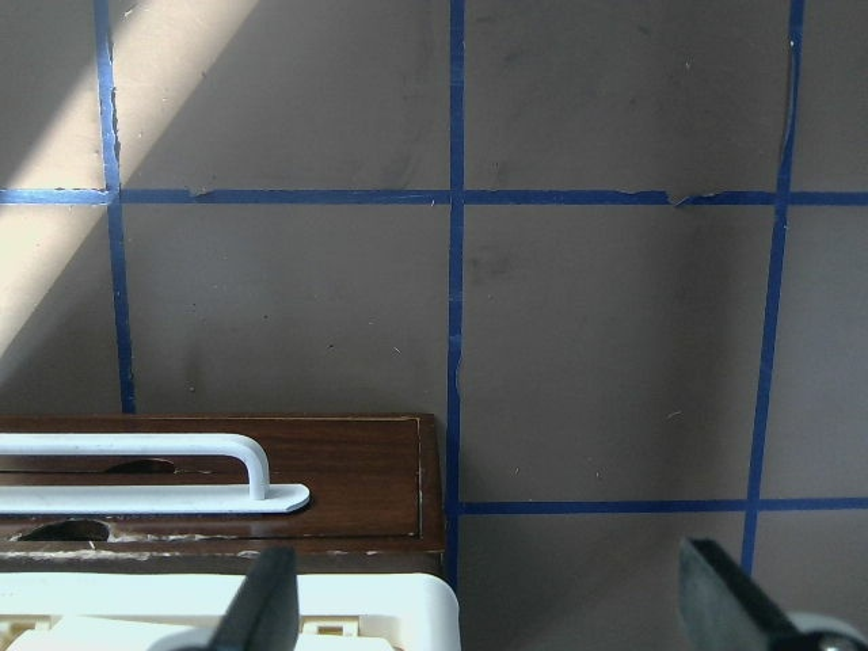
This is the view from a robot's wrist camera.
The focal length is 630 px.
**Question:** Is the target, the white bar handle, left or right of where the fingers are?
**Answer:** left

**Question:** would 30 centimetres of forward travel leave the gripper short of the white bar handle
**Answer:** No

